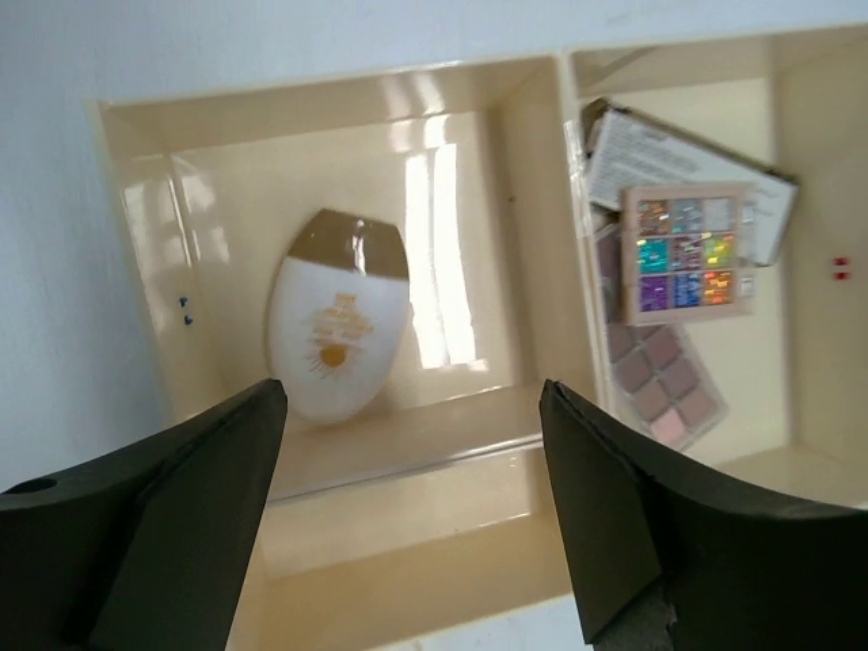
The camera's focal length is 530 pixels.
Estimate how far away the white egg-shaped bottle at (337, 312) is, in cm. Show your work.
Real span ≈ 9.8 cm
Opposite edges: (311, 420), (361, 218)
Span in the image = √((361 - 311)² + (420 - 218)²) = 208 px
Depth = focal length × real span / span in the image = 530 × 9.8 / 208 = 25.0 cm
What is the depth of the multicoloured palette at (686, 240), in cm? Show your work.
Real span ≈ 6.8 cm
Opposite edges: (684, 186), (689, 319)
Span in the image = √((689 - 684)² + (319 - 186)²) = 133 px
Depth = focal length × real span / span in the image = 530 × 6.8 / 133 = 27.1 cm
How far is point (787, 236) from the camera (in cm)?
30.3
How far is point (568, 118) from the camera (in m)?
0.202
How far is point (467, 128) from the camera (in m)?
0.261
